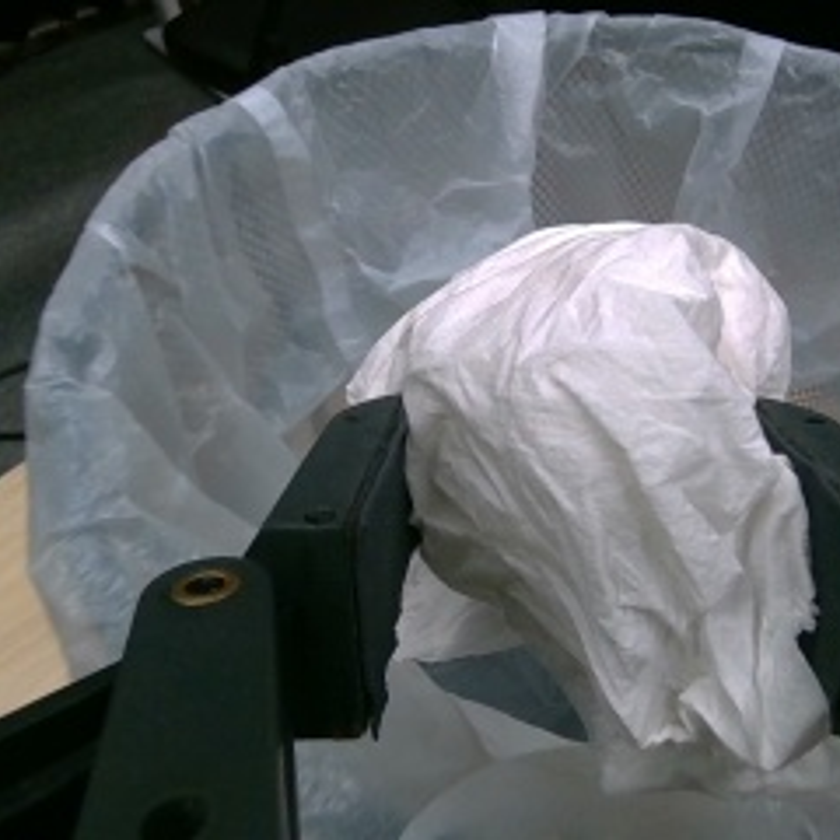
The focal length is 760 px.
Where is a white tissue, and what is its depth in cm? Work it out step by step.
Location: (582, 362)
Opposite edges: (424, 531), (800, 494)
Size in pixels = √((800 - 424)² + (531 - 494)²) = 378 px
True size ≈ 4.8 cm
Distance = focal length · true size / size in pixels = 760 · 4.8 / 378 = 9.7 cm
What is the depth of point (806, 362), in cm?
24.7
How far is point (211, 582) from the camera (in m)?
0.071
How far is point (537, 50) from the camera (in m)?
0.235
